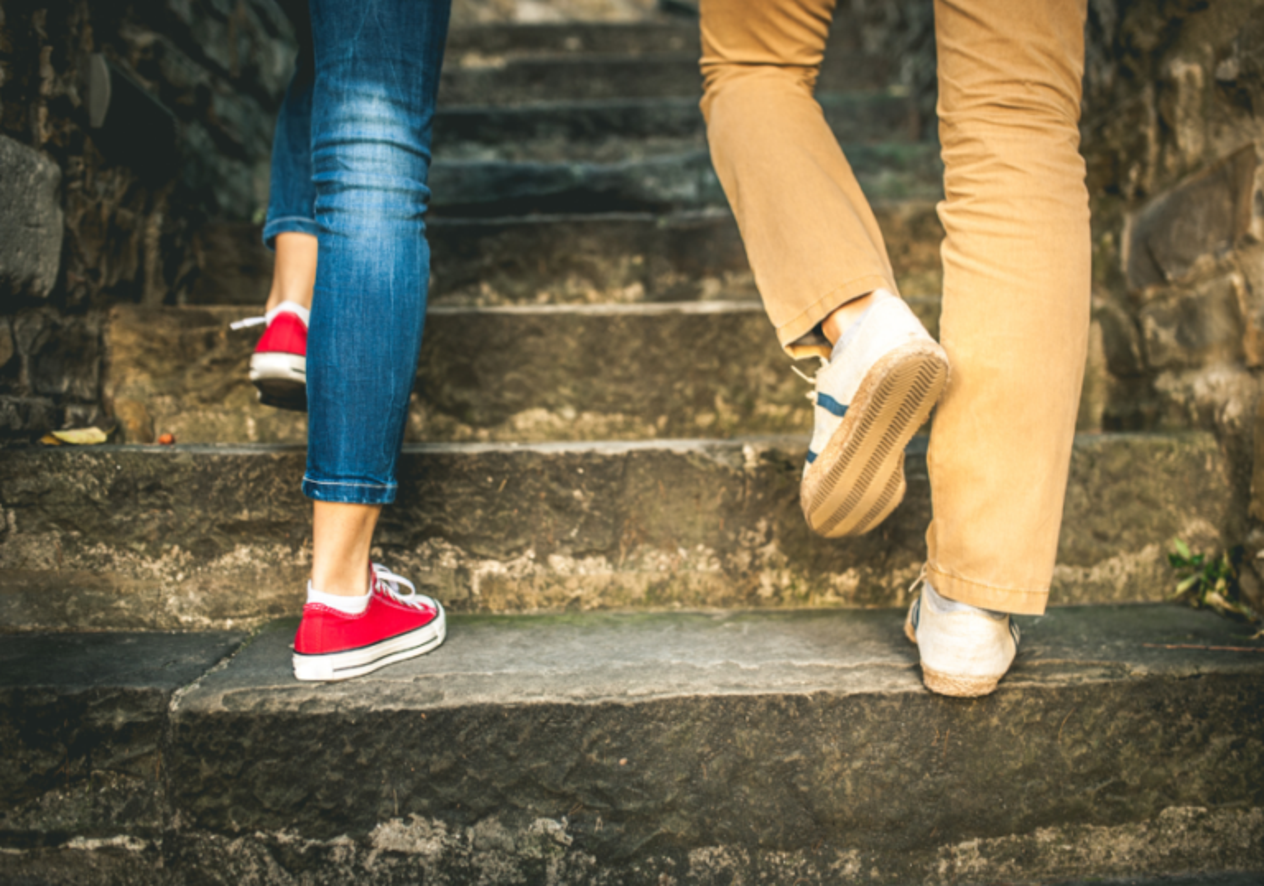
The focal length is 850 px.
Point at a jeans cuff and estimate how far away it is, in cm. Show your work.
Position in the image: (349, 491)
Edges: (303, 488), (394, 494)
Size in pixels = √((394 − 303)² + (494 − 488)²) = 91 px
True size ≈ 10.8 cm
Depth = focal length × true size ÷ size in pixels = 850 × 10.8 ÷ 91 = 100.9 cm
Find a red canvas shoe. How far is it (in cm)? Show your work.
Position in the image: (367, 631)
Edges: (295, 657), (441, 606)
Size in pixels = √((441 − 295)² + (657 − 606)²) = 155 px
True size ≈ 19.5 cm
Depth = focal length × true size ÷ size in pixels = 850 × 19.5 ÷ 155 = 106.9 cm
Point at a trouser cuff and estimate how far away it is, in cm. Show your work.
Position in the image: (988, 593)
Edges: (927, 578), (1044, 608)
Size in pixels = √((1044 − 927)² + (608 − 578)²) = 121 px
True size ≈ 13.3 cm
Depth = focal length × true size ÷ size in pixels = 850 × 13.3 ÷ 121 = 93.4 cm
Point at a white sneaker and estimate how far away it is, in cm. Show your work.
Position in the image: (869, 419)
Edges: (830, 537), (906, 307)
Size in pixels = √((906 − 830)² + (537 − 307)²) = 242 px
True size ≈ 27.1 cm
Depth = focal length × true size ÷ size in pixels = 850 × 27.1 ÷ 242 = 95.2 cm
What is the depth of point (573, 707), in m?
0.987
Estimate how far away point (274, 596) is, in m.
1.250
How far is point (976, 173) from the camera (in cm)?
96.0
